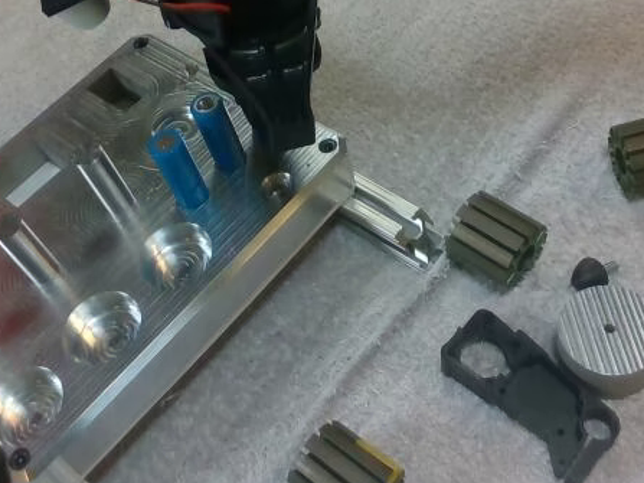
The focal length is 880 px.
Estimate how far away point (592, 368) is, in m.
0.404
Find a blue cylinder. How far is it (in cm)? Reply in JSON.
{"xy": [211, 116], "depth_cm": 44.3}
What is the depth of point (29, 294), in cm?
45.2
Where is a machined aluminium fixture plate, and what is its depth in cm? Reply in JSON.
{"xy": [85, 291], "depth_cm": 44.7}
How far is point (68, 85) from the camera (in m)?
0.613
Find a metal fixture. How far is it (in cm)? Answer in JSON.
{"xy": [494, 241], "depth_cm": 44.8}
